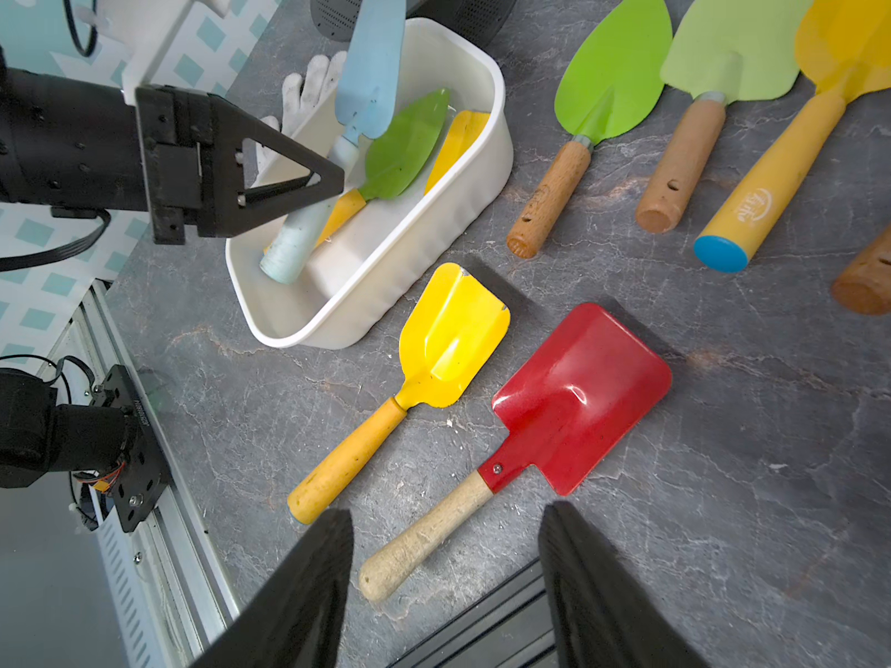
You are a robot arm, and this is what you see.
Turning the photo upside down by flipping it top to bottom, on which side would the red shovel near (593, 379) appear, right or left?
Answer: right
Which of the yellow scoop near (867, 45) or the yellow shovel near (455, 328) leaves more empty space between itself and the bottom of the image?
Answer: the yellow scoop
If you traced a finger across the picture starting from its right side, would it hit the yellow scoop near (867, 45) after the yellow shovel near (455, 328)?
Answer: no
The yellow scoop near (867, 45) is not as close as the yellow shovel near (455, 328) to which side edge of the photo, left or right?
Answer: left
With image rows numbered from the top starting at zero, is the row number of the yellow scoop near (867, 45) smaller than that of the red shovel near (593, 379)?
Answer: yes
